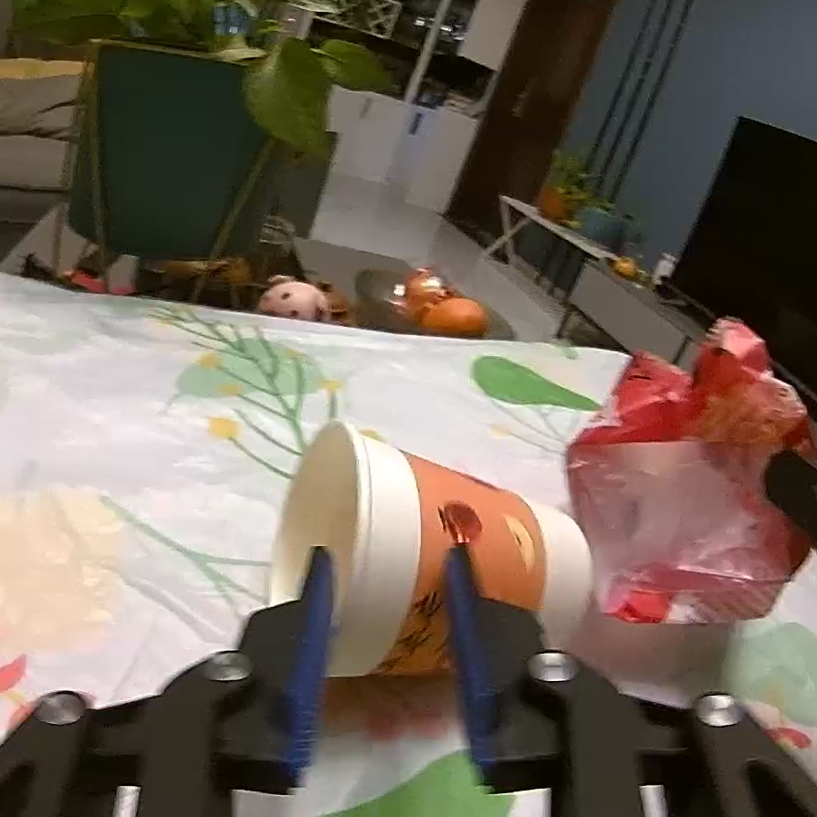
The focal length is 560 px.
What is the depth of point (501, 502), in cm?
13.5
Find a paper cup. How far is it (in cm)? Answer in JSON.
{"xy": [390, 510], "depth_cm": 11.3}
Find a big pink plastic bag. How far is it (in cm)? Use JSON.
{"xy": [689, 544], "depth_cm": 15.2}
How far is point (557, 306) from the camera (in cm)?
269.5
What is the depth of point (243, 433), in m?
0.23
